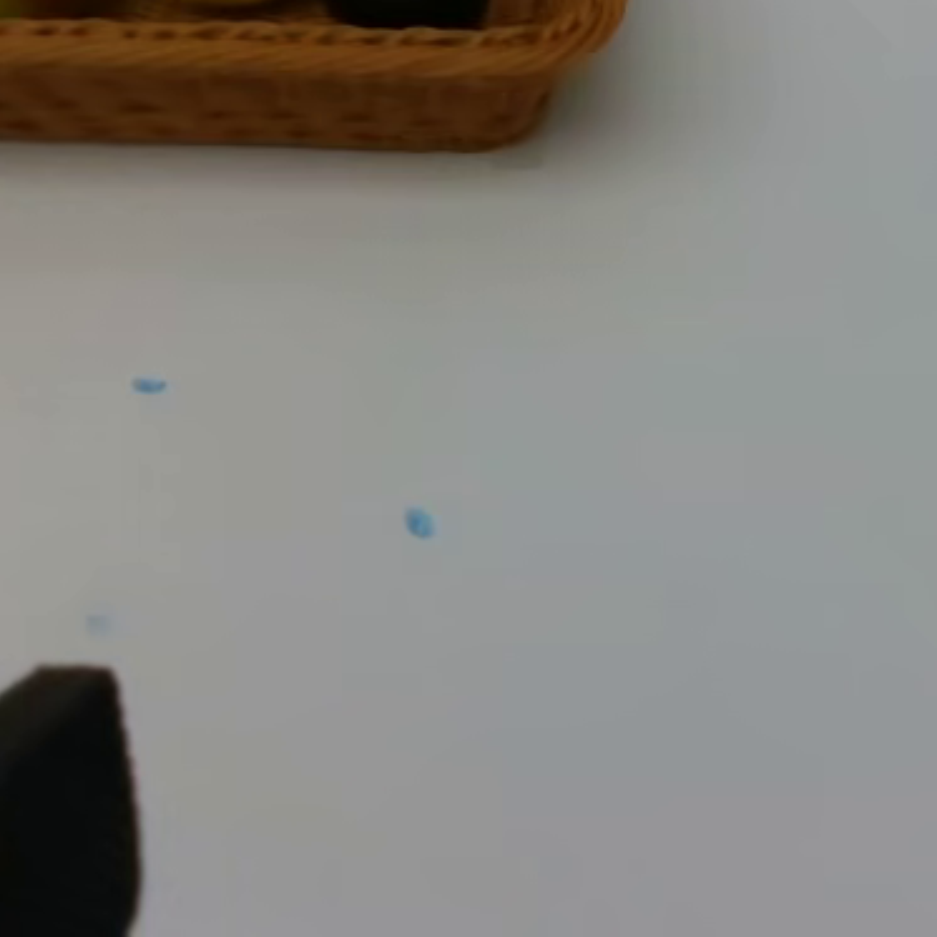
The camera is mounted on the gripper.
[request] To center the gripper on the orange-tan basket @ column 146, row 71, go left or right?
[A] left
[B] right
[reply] [A]
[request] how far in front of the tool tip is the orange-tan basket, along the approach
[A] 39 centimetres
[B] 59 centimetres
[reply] [A]
